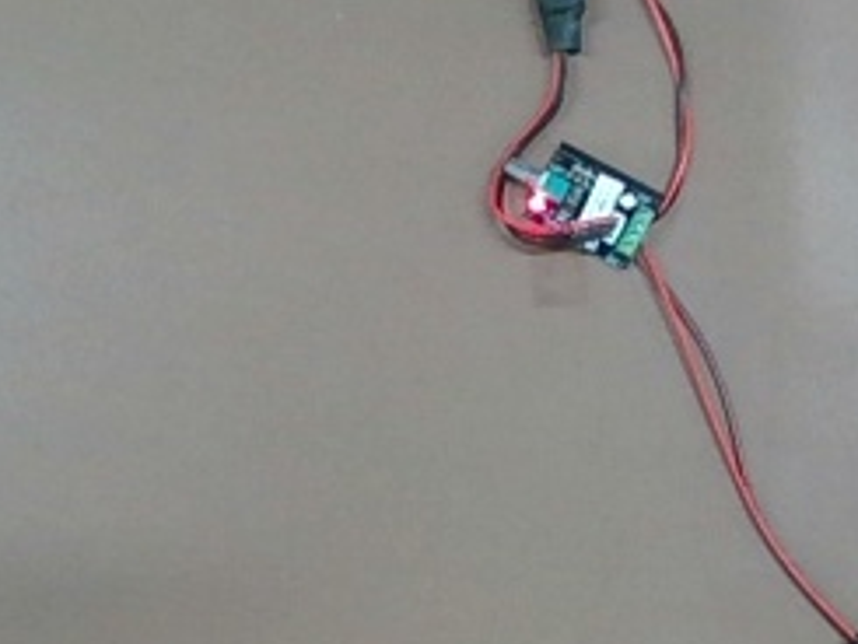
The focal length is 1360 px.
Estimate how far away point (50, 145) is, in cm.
57.6
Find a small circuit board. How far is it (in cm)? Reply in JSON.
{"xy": [583, 194], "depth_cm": 56.1}
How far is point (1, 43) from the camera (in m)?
0.57
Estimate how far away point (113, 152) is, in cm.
57.5
